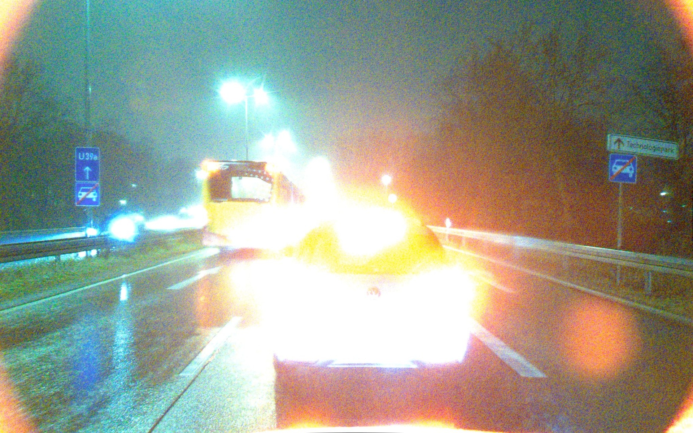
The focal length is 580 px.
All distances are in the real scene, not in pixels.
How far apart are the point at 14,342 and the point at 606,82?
84.8 feet

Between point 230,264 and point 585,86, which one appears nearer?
point 230,264

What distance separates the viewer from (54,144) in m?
15.5

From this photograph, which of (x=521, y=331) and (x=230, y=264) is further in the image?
(x=230, y=264)

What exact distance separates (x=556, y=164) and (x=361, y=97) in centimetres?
2410

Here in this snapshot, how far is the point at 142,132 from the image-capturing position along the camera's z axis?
16.2 metres

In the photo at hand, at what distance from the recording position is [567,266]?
49.2 ft

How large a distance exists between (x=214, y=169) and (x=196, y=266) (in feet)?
10.8

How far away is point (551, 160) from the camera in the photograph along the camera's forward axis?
25.2 meters

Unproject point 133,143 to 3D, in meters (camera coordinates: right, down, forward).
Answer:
(-6.02, -1.83, 16.06)

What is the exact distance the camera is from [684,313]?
8.95 m

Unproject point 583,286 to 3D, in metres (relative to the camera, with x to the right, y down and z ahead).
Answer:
(5.00, 1.52, 12.60)

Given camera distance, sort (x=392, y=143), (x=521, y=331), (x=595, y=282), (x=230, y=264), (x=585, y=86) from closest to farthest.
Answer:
(x=392, y=143)
(x=521, y=331)
(x=595, y=282)
(x=230, y=264)
(x=585, y=86)

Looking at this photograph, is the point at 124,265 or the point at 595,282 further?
the point at 124,265

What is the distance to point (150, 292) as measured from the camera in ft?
36.0

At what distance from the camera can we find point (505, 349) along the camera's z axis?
6745 mm

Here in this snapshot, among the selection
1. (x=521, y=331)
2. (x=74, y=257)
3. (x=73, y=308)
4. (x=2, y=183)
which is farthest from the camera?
(x=2, y=183)

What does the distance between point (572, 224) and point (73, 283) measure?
71.9 feet

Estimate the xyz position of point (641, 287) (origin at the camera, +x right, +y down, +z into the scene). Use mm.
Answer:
(6195, 1512, 12495)

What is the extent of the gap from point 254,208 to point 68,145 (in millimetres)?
5605

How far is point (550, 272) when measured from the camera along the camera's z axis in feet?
48.9

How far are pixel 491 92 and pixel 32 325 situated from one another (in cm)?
2396

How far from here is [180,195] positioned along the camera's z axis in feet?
224
